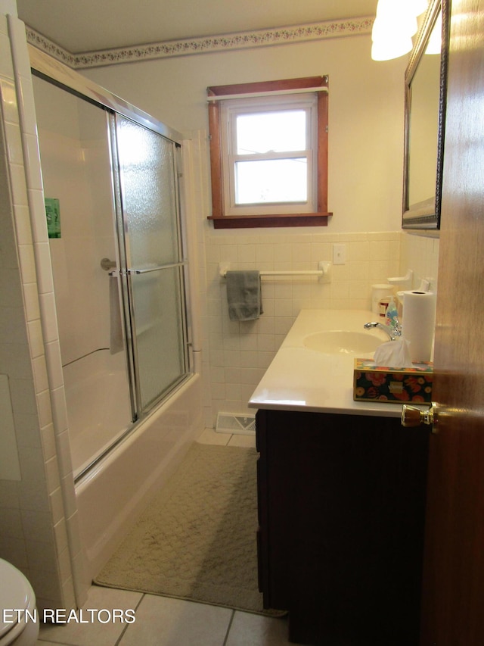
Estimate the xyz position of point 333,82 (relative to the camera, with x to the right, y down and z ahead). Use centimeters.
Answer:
(49, -130, 234)

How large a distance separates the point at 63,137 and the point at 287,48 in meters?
1.34

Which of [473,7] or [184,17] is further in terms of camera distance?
[184,17]

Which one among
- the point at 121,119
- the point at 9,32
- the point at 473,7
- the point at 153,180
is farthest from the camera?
the point at 153,180

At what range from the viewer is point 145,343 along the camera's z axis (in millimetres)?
2162

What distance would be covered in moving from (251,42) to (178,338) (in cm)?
170

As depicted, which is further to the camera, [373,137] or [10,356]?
[373,137]

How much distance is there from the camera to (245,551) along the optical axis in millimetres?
1724

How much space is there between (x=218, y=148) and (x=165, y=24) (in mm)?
657

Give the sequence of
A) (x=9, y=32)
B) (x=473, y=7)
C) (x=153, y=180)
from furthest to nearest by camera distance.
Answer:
(x=153, y=180) → (x=9, y=32) → (x=473, y=7)

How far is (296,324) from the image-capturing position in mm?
2207

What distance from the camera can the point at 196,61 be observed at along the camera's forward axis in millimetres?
2459

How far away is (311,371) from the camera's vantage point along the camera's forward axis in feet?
4.85

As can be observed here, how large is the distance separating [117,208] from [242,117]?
1083 mm

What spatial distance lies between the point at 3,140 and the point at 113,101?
77cm

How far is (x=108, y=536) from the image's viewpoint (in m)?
1.71

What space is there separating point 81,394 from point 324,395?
1711 millimetres

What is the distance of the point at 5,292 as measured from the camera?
4.11 ft

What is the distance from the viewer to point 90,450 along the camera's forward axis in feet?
7.09

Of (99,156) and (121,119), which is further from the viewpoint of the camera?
(99,156)

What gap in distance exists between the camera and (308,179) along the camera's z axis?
249cm

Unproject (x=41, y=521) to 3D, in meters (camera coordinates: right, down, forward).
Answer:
(-0.64, 0.63, 1.38)

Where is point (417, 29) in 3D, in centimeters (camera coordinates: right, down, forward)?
(60, -100, 148)
